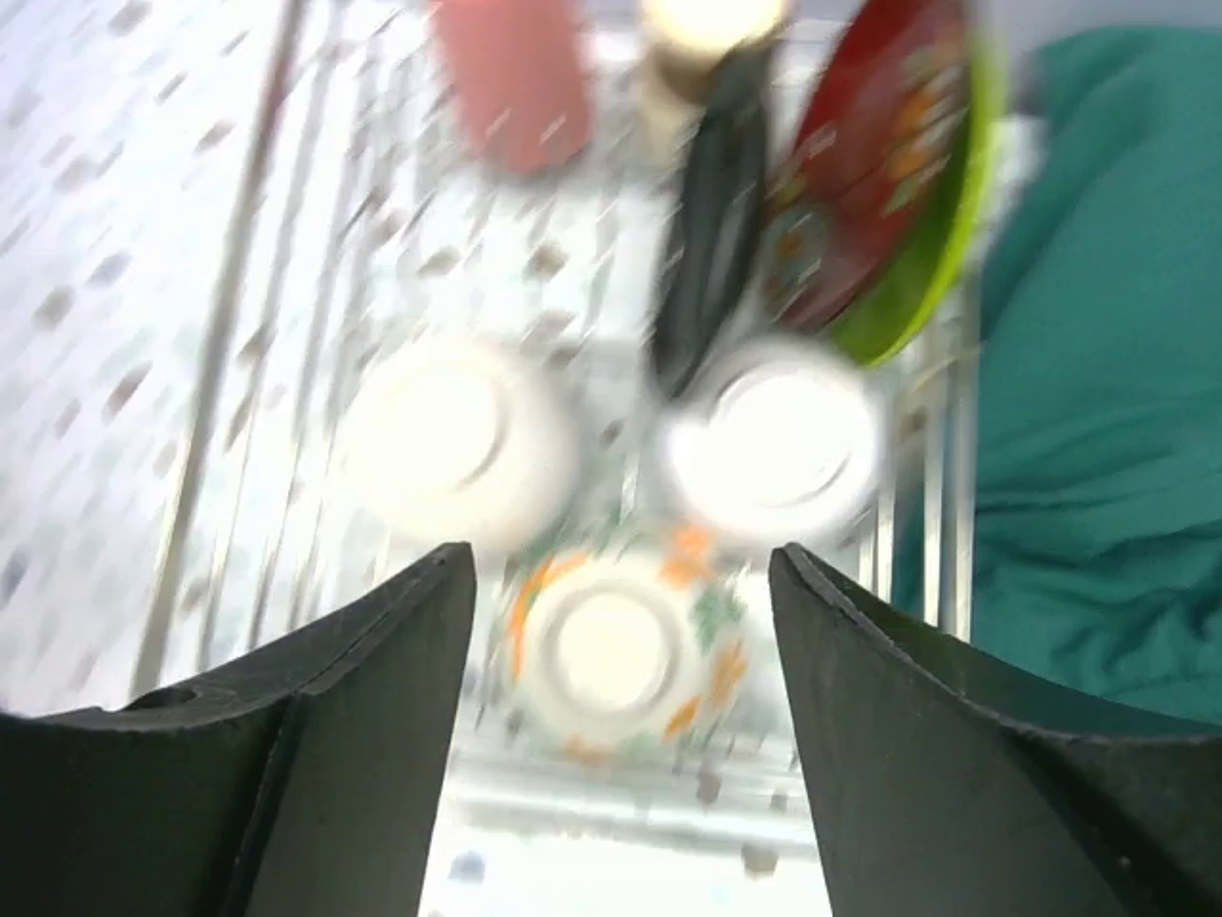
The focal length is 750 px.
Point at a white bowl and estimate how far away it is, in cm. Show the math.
Position in the image: (461, 440)
Endpoints: (347, 416), (578, 474)
Apparent size = √((578 − 347)² + (474 − 416)²) = 238 px
Actual size ≈ 10.4 cm
Depth = focal length × actual size / apparent size = 750 × 10.4 / 238 = 32.8 cm
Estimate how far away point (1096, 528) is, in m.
0.30
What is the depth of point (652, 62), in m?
0.35
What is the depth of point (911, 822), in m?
0.08
